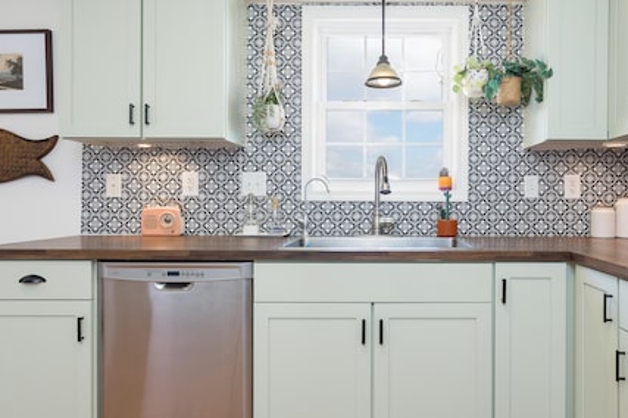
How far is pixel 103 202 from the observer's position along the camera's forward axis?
2865mm

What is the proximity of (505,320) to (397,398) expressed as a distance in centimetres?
53

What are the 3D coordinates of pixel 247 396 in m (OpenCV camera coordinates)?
(-0.26, 0.75, 2.12)

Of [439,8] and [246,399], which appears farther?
[439,8]

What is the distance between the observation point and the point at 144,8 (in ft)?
7.98

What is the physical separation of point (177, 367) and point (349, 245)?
3.34ft

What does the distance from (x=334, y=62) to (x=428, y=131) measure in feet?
2.13

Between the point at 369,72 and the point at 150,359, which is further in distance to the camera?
the point at 369,72

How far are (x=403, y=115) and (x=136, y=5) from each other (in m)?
1.46

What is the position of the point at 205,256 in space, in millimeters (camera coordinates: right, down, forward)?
(-430, 188, 2093)

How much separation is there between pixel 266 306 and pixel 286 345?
0.17 meters

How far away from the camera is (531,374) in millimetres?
2055

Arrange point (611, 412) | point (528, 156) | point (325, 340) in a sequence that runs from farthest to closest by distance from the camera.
point (528, 156), point (325, 340), point (611, 412)

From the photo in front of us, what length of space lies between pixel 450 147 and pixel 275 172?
3.14 ft

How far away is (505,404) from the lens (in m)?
2.07

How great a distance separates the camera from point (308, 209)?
9.17ft

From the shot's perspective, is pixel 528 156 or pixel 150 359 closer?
pixel 150 359

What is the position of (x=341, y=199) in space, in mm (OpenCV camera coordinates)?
(152, -53, 2799)

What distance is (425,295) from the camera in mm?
2072

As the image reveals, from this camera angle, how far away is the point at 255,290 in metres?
2.11

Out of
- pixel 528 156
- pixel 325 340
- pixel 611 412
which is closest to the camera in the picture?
pixel 611 412

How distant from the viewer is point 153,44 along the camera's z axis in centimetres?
244

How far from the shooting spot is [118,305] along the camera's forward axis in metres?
2.14
